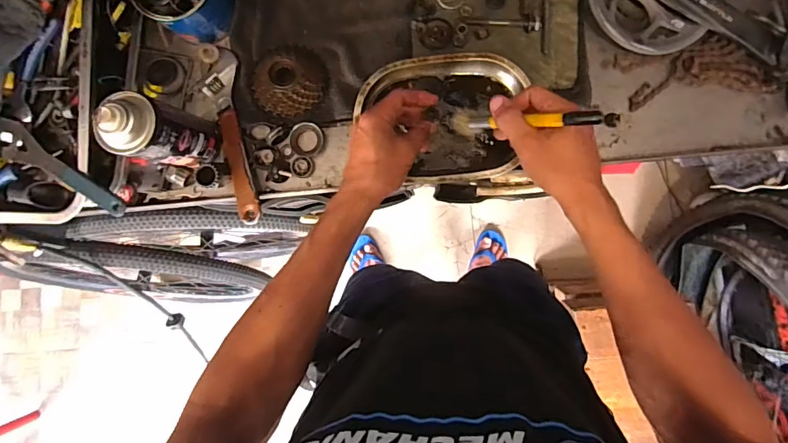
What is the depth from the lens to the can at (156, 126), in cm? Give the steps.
Opposite edges: (92, 122), (220, 138)
True size parallel to the image plane ≈ 14.5 cm
Size in the image = √((220 − 92)² + (138 − 122)²) = 129 px
Focal length ≈ 450 px
Depth = focal length × true size / size in the image = 450 × 14.5 / 129 = 50.6 cm
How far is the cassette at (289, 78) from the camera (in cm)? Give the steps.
Opposite edges: (249, 83), (328, 83)
True size parallel to the image plane ≈ 10.3 cm
Size in the image = 328 − 249 = 79 px
Depth = focal length × true size / size in the image = 450 × 10.3 / 79 = 58.7 cm
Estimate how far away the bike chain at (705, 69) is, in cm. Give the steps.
Opposite edges: (627, 100), (779, 80)
True size parallel to the image plane ≈ 19.3 cm
Size in the image = √((779 − 627)² + (100 − 80)²) = 153 px
Depth = focal length × true size / size in the image = 450 × 19.3 / 153 = 56.8 cm
